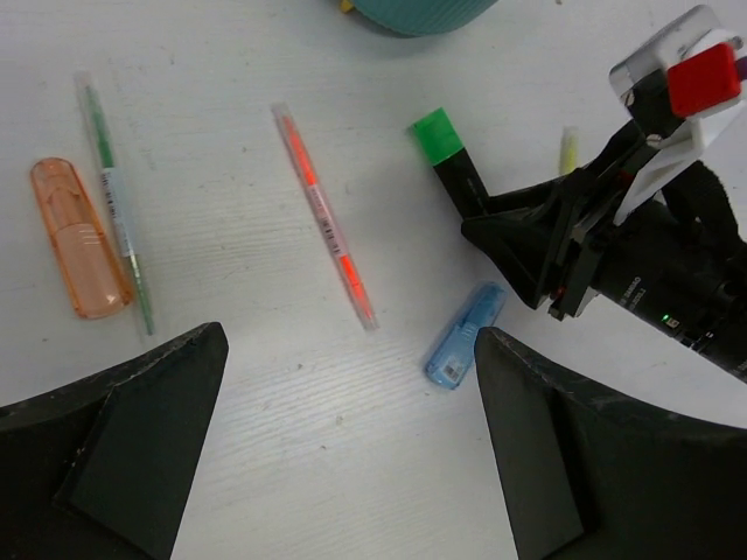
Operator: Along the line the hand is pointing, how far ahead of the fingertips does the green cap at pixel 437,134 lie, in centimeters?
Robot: Approx. 20 cm
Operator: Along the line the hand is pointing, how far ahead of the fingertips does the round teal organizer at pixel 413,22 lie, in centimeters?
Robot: Approx. 23 cm
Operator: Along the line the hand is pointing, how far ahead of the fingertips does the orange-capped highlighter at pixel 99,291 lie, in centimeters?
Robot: Approx. 7 cm
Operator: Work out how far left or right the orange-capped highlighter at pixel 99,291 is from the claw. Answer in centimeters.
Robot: Left: 13 cm
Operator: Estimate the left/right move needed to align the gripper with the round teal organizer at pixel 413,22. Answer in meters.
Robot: Right: 0.03 m
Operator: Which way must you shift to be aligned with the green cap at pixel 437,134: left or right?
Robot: Right
